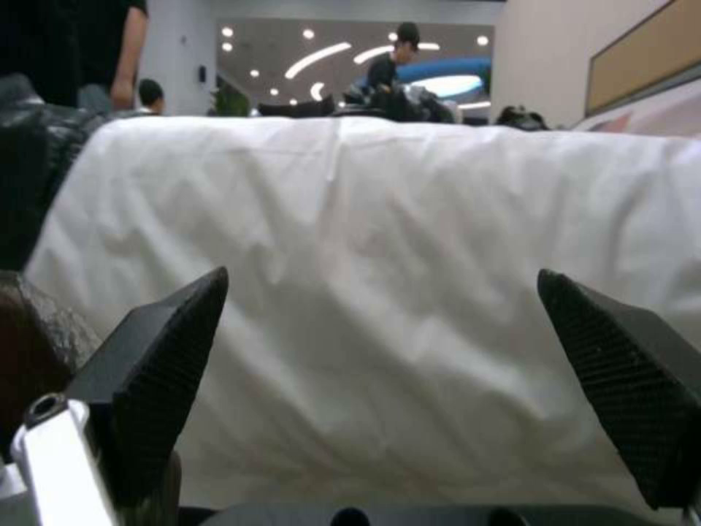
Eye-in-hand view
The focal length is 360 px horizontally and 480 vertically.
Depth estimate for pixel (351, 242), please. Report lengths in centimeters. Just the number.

30.6

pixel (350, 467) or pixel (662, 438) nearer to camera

pixel (662, 438)

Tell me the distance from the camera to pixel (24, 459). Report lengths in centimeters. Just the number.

6.1

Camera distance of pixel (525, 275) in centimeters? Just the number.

28.6

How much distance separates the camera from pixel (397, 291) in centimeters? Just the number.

29.8

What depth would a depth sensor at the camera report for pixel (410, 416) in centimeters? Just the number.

29.6

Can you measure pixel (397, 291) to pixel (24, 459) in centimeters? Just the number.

25.5

